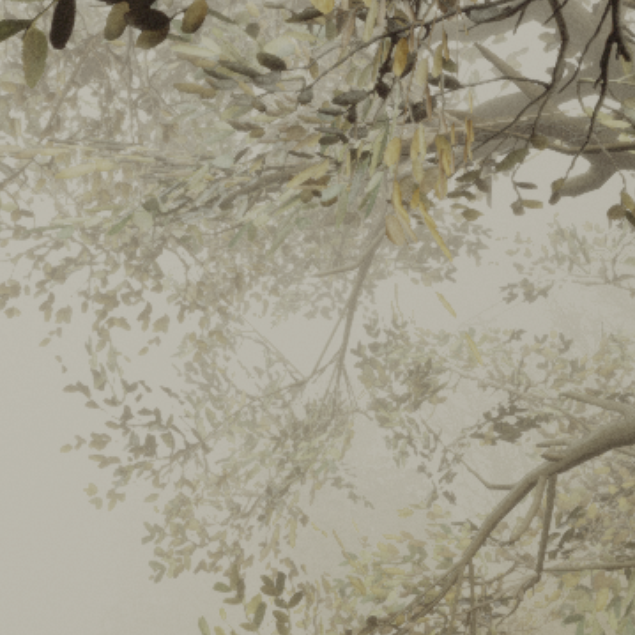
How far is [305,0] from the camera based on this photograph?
6610 millimetres

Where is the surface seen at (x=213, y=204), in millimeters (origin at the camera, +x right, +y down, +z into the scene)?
(-868, -958, 4650)

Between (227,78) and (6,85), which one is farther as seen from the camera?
(6,85)

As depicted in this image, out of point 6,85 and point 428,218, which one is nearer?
point 428,218

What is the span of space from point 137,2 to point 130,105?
11.8 feet

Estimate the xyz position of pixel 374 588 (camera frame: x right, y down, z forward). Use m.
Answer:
(0.51, 2.40, 5.23)

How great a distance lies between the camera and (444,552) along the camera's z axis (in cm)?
563

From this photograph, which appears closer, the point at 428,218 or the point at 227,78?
the point at 428,218

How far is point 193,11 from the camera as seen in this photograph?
169cm

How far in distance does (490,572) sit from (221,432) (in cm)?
2591

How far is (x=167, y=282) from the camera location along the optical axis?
7.74 m

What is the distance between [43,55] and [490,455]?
77.7 ft

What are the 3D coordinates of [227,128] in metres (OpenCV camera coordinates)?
(-0.55, -1.17, 3.39)

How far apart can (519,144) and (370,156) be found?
3.47 m

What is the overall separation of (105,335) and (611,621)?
18.4ft

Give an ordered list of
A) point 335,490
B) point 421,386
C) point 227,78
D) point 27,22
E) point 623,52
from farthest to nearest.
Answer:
1. point 335,490
2. point 421,386
3. point 227,78
4. point 623,52
5. point 27,22

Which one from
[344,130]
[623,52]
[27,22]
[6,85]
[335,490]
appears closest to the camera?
[27,22]

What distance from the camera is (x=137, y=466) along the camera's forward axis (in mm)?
6082

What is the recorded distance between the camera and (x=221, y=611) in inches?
189

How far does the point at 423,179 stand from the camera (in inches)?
84.7

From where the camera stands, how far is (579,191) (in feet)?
14.3
